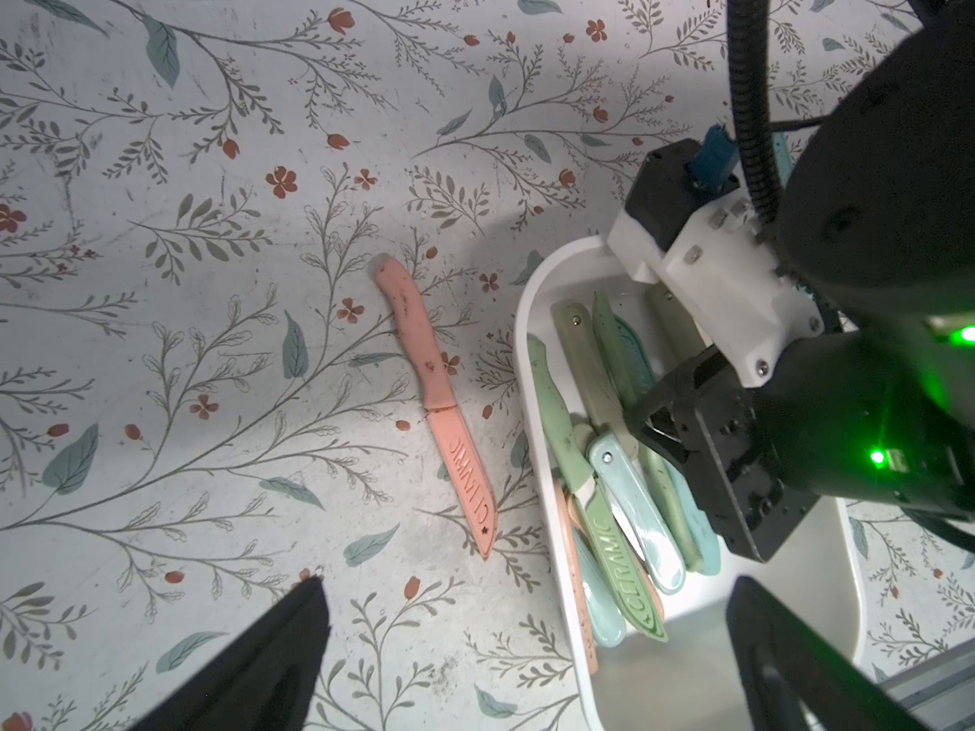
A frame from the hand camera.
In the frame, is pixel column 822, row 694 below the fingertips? yes
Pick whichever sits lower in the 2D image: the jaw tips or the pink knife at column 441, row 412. the jaw tips
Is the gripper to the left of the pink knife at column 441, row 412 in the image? no
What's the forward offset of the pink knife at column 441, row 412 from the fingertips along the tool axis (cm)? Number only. 13.6
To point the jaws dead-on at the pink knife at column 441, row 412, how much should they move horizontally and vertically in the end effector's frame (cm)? 4.8 to the left and 4.1 down
